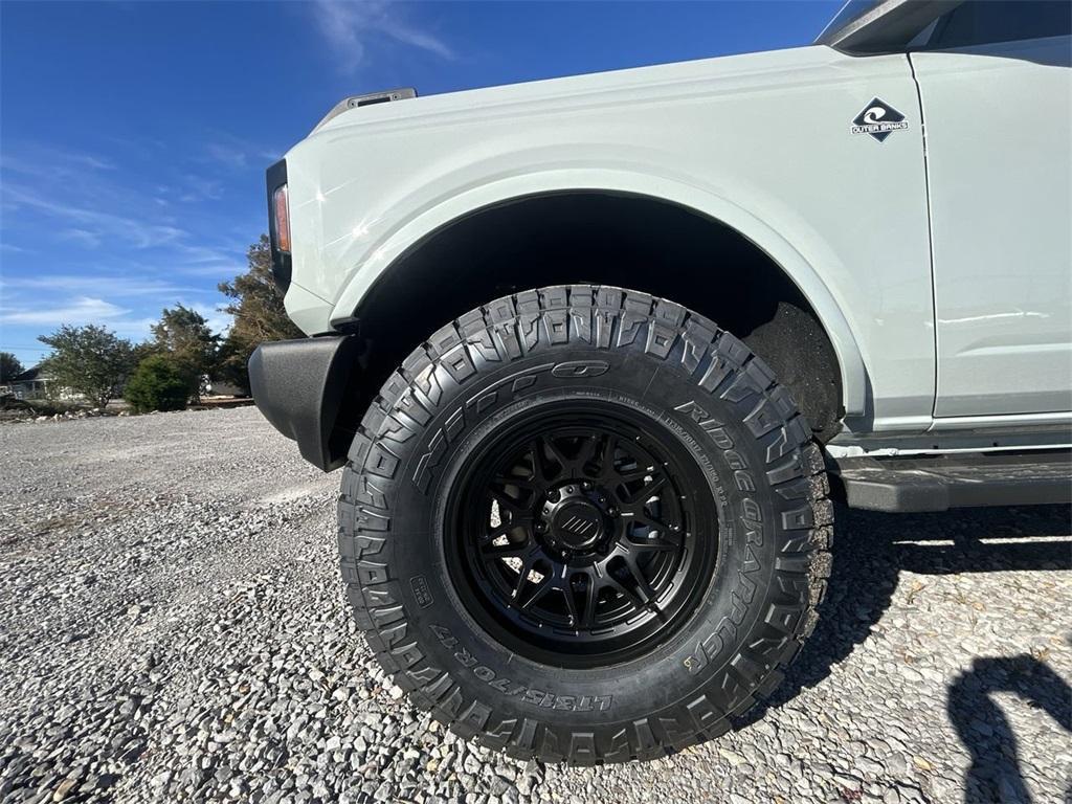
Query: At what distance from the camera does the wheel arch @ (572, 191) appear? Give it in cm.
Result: 102.3 cm or so.
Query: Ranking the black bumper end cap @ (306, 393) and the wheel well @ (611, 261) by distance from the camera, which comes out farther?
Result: The more distant is the wheel well.
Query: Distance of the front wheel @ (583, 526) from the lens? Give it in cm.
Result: Maybe 102.9 cm.
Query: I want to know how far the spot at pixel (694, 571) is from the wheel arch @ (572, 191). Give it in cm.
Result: They're about 70.0 cm apart.
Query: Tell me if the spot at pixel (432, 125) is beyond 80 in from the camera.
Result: No
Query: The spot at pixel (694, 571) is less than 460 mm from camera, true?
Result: No
